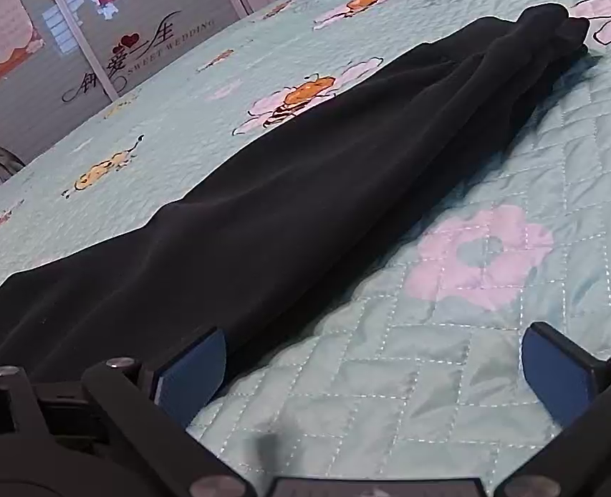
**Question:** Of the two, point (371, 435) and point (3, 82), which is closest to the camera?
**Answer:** Point (371, 435)

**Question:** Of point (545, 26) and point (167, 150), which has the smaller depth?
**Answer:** Point (545, 26)

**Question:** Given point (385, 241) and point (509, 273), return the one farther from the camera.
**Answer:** Point (385, 241)

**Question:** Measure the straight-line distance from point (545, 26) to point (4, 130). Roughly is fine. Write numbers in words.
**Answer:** Two thousand three hundred ninety-six millimetres

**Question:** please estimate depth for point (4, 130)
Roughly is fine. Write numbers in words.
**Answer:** Two thousand seventy-six millimetres

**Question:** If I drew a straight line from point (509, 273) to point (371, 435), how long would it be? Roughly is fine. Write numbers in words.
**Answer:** Sixty-nine millimetres

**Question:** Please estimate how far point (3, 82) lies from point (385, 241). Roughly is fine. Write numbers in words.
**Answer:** Two thousand three hundred sixty-three millimetres

